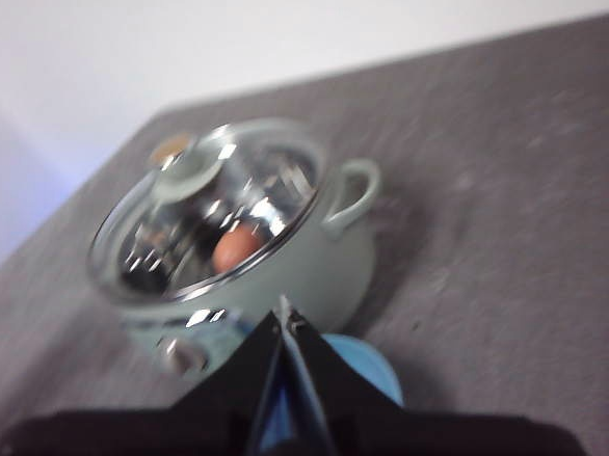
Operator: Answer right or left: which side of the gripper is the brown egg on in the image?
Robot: Left
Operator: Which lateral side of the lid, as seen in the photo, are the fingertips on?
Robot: Right
